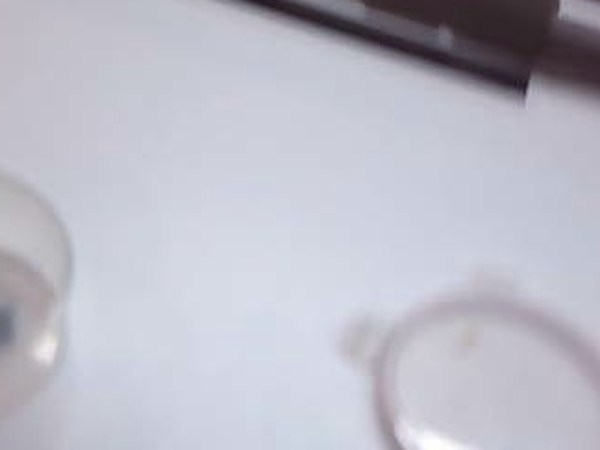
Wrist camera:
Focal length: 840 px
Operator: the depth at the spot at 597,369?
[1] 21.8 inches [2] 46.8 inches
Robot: 1
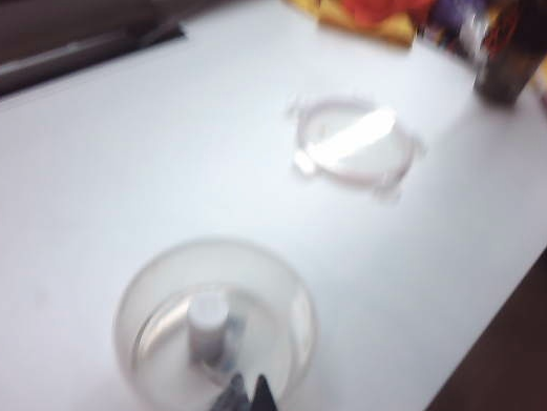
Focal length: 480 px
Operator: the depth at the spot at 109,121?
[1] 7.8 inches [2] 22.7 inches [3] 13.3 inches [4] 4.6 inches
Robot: 2
